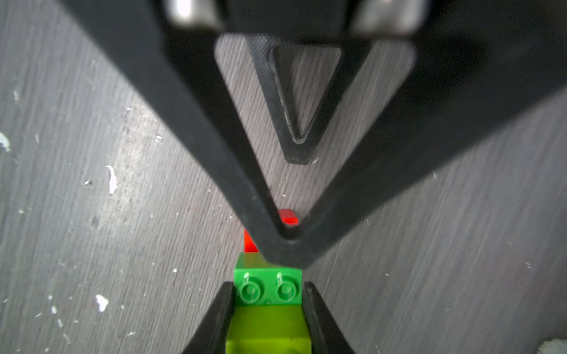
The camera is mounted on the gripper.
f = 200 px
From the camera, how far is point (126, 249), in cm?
about 12.7 cm

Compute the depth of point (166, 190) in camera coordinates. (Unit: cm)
about 12.6 cm

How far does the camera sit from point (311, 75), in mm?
about 127 mm

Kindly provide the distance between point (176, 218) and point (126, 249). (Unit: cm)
about 3.7 cm

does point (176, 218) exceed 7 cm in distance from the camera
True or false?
true

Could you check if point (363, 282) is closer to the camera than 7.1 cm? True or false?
false

